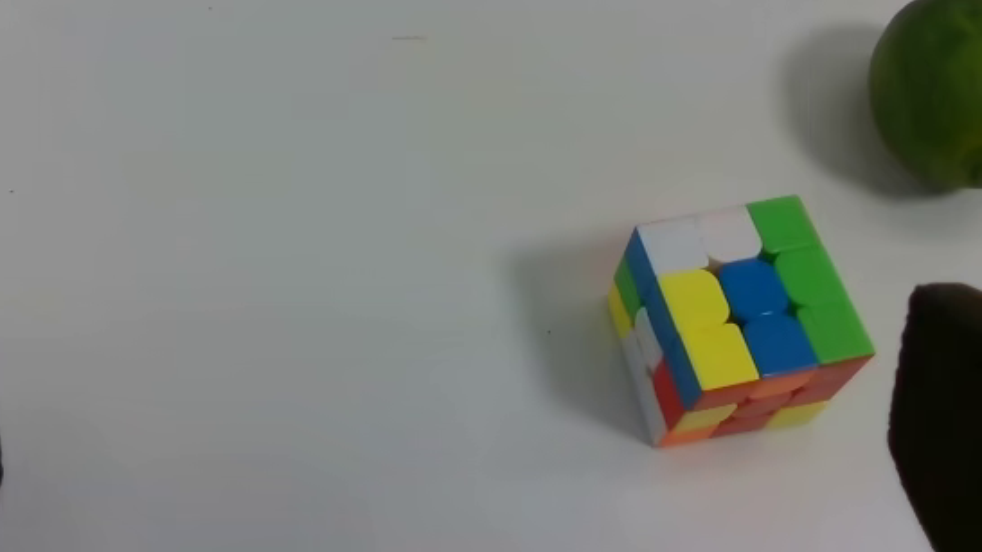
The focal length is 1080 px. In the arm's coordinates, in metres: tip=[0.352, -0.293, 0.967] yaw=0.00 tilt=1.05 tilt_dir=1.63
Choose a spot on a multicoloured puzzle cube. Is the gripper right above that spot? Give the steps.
Multicoloured puzzle cube: at (740, 320)
Where the gripper would land: below the image
Offset right in the image ≈ 0.066 m
Offset up in the image ≈ 0.077 m
Image right, in the arm's axes = (cos(yaw), sin(yaw)) = (cos(0.00), sin(0.00)) = (1.000, 0.000)
Image up, in the arm's axes = (-sin(yaw), cos(yaw)) = (0.000, 1.000)
Move = offset right × image right + offset up × image up = 0.066 × (1.000, 0.000) + 0.077 × (0.000, 1.000) = (0.066, 0.077) m
New position = tip + move = (0.352, -0.293) + (0.066, 0.077) = (0.418, -0.216) m
Length of the move = √(0.066² + 0.077²) = 0.101 m
Lined up (within 0.02 m)? 0.101 ≥ 0.02, so no
